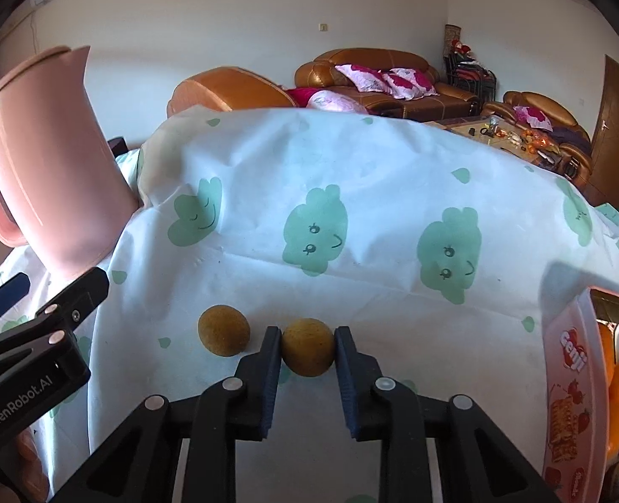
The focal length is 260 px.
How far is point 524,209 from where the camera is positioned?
0.132 metres

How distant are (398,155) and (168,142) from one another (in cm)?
19.5

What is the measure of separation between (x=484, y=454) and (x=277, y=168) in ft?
0.653

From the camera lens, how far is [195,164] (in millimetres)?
194

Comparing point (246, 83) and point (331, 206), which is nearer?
point (331, 206)

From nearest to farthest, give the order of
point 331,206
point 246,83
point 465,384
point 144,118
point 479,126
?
point 465,384
point 331,206
point 246,83
point 479,126
point 144,118

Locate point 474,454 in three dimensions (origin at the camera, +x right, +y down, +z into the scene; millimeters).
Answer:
(40, 47, 38)

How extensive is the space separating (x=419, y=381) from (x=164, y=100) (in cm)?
229.0

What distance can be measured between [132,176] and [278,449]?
0.957 ft

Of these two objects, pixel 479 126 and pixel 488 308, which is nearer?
pixel 488 308

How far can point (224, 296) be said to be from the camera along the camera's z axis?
15.4cm

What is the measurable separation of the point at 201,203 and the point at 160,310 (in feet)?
0.311

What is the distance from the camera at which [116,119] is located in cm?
140.9

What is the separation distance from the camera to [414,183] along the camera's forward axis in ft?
0.525

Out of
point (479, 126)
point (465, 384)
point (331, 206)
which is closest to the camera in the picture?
point (465, 384)

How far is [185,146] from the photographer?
0.641ft

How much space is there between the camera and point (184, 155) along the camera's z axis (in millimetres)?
196

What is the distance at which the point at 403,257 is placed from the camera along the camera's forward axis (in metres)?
0.158

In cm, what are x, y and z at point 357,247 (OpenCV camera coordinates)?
(3.2, -0.2, 16.8)

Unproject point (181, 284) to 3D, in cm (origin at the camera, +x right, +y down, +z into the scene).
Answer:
(-8.6, 2.1, 15.9)

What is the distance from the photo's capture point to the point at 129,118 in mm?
1473

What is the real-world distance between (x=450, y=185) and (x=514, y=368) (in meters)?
0.123

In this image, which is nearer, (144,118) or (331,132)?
(331,132)
